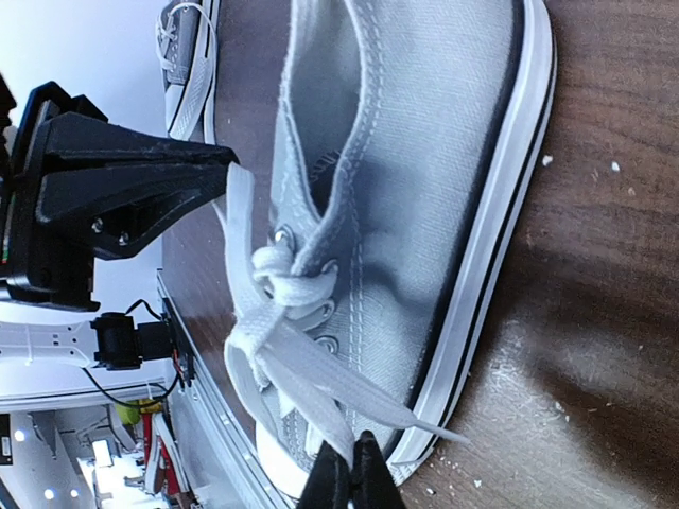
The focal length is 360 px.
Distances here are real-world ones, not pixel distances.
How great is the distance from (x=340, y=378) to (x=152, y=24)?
732 millimetres

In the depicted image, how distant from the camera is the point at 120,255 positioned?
150 mm

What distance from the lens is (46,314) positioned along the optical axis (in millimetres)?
563

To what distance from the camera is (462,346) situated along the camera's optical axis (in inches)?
4.17

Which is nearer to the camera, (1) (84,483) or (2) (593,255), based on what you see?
(2) (593,255)

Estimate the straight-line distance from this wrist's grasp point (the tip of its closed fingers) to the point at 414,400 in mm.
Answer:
27

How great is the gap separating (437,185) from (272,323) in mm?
55

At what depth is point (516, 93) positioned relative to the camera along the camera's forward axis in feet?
0.249

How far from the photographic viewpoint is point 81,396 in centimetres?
63.9

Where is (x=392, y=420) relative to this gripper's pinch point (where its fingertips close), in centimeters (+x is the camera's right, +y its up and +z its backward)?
(1.2, 0.5, -0.5)

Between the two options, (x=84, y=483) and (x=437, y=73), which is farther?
(x=84, y=483)

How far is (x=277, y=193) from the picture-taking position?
0.103 m

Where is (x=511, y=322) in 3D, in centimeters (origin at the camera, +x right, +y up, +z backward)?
(5.4, -2.3, -10.6)

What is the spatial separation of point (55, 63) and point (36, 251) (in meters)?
0.651

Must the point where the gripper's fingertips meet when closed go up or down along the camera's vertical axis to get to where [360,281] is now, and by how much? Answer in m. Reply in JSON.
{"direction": "up", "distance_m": 0.046}

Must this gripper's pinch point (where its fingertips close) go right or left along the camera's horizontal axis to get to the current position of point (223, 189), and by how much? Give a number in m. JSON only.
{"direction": "left", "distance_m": 0.050}

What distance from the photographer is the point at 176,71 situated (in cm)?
32.9

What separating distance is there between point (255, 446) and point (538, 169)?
0.330 meters

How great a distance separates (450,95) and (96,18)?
29.33 inches

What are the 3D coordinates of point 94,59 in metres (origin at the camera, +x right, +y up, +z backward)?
(-0.465, 0.358, -0.491)

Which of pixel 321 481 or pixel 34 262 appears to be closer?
pixel 321 481

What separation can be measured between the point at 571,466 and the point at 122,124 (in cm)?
74.9

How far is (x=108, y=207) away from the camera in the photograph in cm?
11.4

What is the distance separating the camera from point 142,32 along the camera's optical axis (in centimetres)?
51.9

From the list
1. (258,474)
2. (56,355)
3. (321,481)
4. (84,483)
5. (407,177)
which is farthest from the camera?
(84,483)

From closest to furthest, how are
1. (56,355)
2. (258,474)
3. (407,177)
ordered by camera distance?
(407,177) < (258,474) < (56,355)

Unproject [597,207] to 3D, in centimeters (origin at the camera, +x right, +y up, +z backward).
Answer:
(7.0, 1.2, -8.2)
